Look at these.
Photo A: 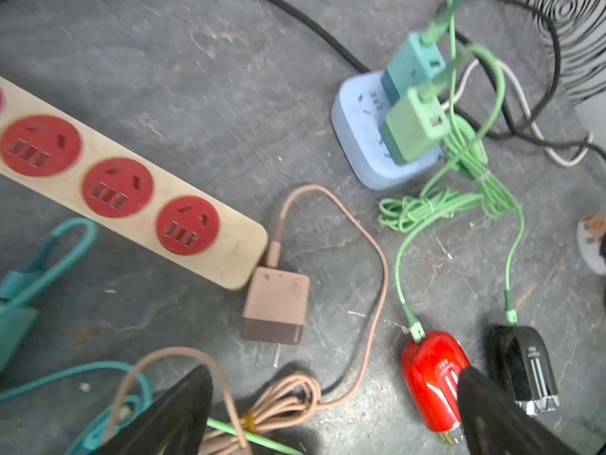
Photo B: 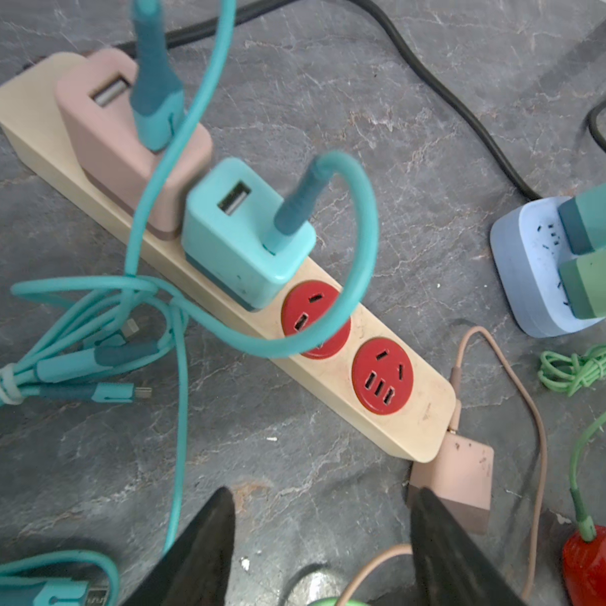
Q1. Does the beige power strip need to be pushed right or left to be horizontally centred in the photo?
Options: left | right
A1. left

